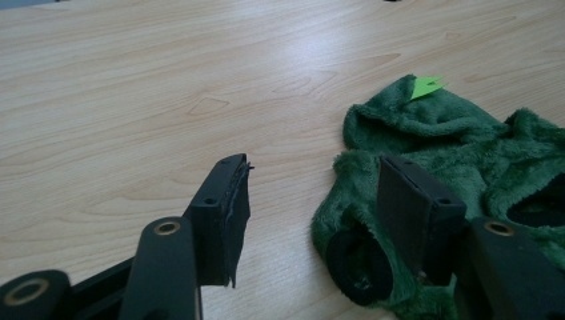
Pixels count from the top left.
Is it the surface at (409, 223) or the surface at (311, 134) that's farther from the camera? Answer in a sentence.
Between the surface at (409, 223) and the surface at (311, 134), the greater distance from the camera belongs to the surface at (311, 134).
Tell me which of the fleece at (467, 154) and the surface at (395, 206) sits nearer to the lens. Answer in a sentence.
Of the fleece at (467, 154) and the surface at (395, 206), the shallower in depth is the surface at (395, 206).
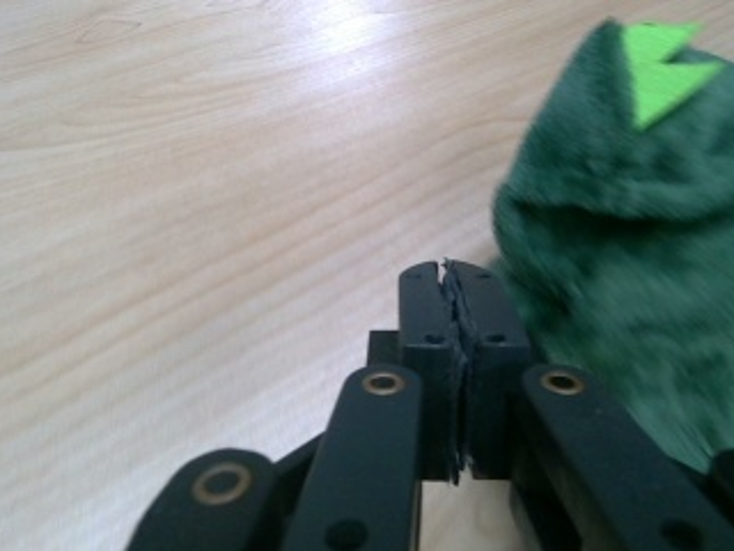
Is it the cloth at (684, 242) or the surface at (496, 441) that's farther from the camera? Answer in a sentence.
Between the cloth at (684, 242) and the surface at (496, 441), the greater distance from the camera belongs to the cloth at (684, 242).
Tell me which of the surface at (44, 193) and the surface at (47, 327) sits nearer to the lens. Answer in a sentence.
Of the surface at (44, 193) and the surface at (47, 327), the shallower in depth is the surface at (47, 327).
